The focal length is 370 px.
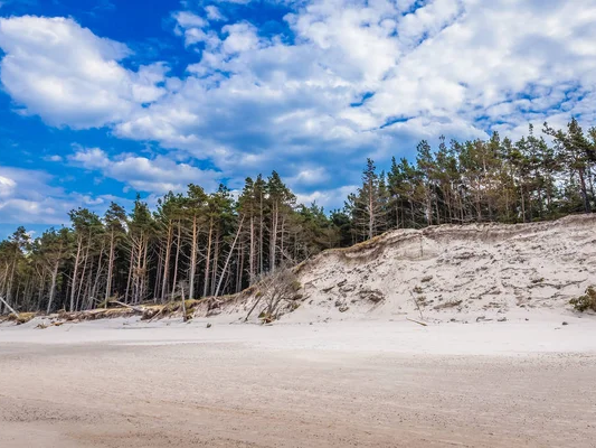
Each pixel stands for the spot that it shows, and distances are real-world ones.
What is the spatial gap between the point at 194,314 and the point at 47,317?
18.4 m

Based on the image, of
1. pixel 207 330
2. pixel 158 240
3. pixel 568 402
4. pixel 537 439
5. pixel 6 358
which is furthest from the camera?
pixel 158 240

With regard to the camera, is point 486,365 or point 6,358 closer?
point 486,365

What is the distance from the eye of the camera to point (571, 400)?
4416mm

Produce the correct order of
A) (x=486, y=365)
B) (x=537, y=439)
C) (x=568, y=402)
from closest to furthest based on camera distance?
1. (x=537, y=439)
2. (x=568, y=402)
3. (x=486, y=365)

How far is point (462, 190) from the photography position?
4370 cm

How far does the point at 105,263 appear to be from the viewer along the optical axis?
58293 millimetres

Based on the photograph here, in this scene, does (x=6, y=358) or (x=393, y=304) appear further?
(x=393, y=304)

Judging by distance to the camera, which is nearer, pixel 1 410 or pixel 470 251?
pixel 1 410

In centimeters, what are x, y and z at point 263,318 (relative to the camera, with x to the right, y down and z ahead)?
(-209, 571, 2206)

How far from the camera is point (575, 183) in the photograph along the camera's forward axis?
130ft

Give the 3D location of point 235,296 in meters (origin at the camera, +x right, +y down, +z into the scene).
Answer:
(-4.72, 5.44, 27.55)

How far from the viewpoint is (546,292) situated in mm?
17052

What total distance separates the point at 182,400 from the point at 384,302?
56.6 feet

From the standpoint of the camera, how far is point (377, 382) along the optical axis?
5763 mm

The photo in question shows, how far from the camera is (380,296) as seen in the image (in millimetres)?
21291

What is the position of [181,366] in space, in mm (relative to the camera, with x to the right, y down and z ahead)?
(-2445, 2998, 7698)

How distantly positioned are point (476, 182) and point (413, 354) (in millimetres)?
33294

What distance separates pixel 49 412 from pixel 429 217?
39.6m

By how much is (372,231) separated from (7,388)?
37.9 metres

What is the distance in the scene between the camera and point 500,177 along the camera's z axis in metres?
36.9

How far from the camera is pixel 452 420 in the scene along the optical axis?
381 centimetres

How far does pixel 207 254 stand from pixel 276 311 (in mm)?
22403
